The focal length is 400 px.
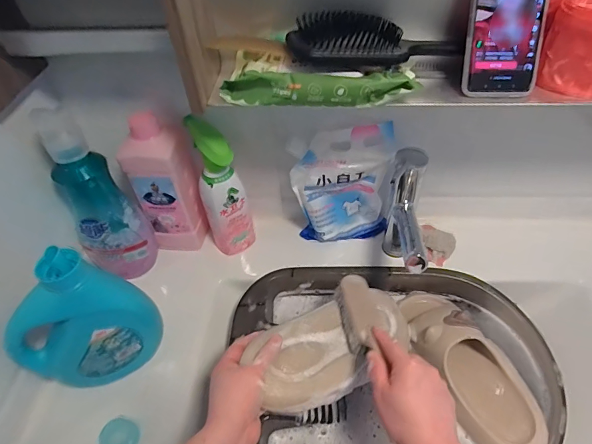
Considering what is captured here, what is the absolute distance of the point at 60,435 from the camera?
0.53 meters

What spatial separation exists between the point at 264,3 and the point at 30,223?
407 mm

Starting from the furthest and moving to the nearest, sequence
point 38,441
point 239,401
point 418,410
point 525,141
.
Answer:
1. point 525,141
2. point 38,441
3. point 239,401
4. point 418,410

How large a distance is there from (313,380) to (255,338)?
3.51 inches

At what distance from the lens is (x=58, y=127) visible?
0.51 metres

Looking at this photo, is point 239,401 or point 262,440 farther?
point 262,440

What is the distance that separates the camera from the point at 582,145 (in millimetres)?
641

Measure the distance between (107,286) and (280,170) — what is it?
32.1cm

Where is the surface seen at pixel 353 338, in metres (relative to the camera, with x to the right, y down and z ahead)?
(0.075, 0.151, 0.509)

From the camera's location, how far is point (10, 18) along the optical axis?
19.60 inches

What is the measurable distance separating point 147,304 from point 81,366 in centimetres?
10.2

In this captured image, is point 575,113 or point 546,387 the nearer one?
point 546,387

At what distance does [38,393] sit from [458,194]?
76.4 centimetres

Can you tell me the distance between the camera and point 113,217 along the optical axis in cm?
59.9

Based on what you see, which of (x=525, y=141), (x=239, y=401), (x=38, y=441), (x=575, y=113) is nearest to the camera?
(x=239, y=401)

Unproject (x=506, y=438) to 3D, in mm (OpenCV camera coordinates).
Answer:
(275, 282, 496)

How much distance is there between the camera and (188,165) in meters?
0.65

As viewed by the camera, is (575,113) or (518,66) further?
(575,113)

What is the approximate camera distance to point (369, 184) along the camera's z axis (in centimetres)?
63.4

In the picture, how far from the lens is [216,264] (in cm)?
69.5

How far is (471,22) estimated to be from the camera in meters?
0.42

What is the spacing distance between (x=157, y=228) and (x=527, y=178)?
67.0 centimetres

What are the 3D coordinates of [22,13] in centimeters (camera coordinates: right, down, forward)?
(-32.8, -25.2, 50.9)
